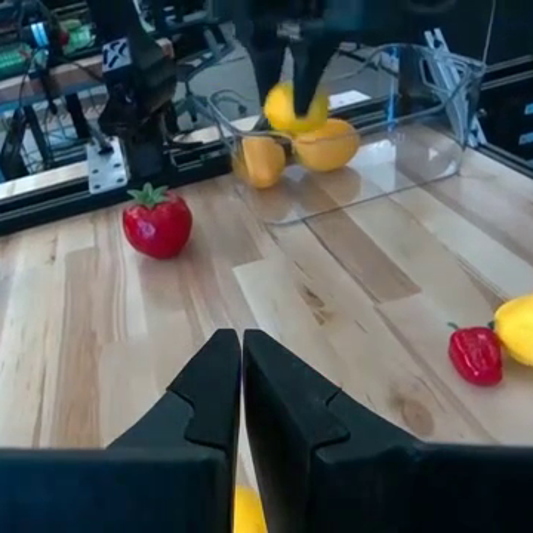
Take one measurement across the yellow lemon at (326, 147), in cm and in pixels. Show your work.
True size ≈ 6.9 cm
Edge pixels: (299, 162), (355, 132)
Size in pixels = √((355 - 299)² + (162 - 132)²) = 64 px
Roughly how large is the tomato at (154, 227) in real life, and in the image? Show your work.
True size ≈ 6.7 cm
Edge pixels: (146, 255), (166, 190)
Size in pixels = √((166 - 146)² + (255 - 190)²) = 68 px
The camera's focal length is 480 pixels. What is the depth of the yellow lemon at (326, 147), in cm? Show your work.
Distance from the camera = focal length · true size / size in pixels = 480 · 6.9 / 64 = 51.8 cm
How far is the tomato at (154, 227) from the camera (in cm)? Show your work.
Distance from the camera = focal length · true size / size in pixels = 480 · 6.7 / 68 = 47.3 cm
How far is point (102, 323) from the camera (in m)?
0.42
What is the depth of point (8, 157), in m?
1.79
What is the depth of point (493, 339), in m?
0.29
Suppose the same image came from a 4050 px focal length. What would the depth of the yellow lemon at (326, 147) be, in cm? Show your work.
Distance from the camera = focal length · true size / size in pixels = 4050 · 6.9 / 64 = 436.6 cm
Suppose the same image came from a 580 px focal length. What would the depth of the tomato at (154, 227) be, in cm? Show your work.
Distance from the camera = focal length · true size / size in pixels = 580 · 6.7 / 68 = 57.1 cm
